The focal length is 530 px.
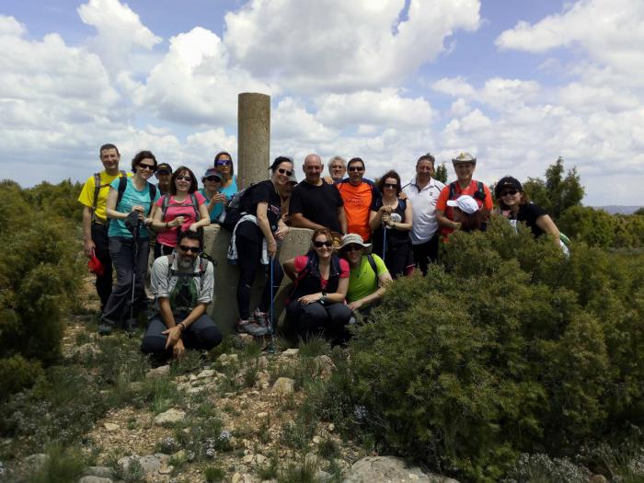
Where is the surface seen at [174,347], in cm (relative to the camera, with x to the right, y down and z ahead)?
(-143, 103, 515)

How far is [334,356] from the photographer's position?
5180 mm

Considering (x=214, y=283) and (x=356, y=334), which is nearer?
(x=356, y=334)

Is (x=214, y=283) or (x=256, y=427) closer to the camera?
(x=256, y=427)

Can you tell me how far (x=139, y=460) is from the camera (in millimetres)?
3539

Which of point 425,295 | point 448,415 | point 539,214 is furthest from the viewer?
point 539,214

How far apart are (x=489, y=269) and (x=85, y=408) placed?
3558 millimetres

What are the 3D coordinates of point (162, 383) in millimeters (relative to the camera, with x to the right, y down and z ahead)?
(-1374, 1219, 4570)

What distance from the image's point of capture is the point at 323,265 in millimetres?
5613

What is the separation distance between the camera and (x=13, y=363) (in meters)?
4.13

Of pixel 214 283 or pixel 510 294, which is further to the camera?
pixel 214 283

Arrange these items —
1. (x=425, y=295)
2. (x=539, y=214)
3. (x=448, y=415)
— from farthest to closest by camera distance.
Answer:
(x=539, y=214)
(x=425, y=295)
(x=448, y=415)

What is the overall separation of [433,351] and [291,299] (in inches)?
89.6

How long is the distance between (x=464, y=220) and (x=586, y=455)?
8.30 ft

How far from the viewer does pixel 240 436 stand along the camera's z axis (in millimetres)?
3912

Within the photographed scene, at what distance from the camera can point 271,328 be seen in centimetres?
577

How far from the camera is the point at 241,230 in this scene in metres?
5.73

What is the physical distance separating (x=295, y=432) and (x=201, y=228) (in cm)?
274

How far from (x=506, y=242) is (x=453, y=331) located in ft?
5.12

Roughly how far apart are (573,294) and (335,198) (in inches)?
107

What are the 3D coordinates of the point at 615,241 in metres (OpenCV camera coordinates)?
(11.44, 0.00, 20.73)

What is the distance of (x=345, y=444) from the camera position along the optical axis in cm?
390

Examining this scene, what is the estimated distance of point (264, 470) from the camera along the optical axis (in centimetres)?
348
